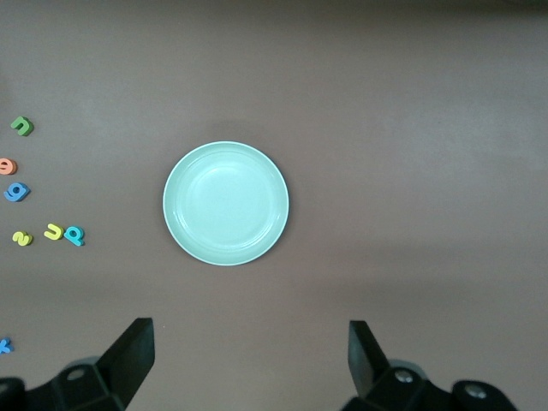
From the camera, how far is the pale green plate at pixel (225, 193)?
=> Maybe 21.4 in.
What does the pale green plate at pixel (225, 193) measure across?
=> 7.8 in or so.
